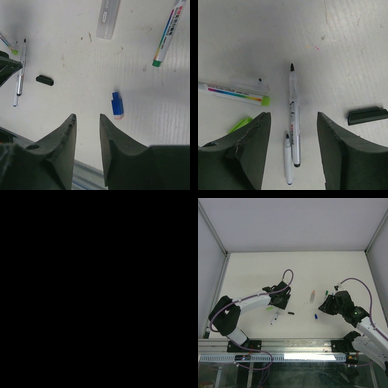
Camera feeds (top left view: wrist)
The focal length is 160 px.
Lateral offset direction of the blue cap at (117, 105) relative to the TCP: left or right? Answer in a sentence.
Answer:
Aligning the TCP with the blue cap at (117, 105) requires a shift to the right.
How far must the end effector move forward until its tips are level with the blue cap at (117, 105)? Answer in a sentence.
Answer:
The forward distance from the fingertips along the tool axis to the blue cap at (117, 105) is 5.7 centimetres.
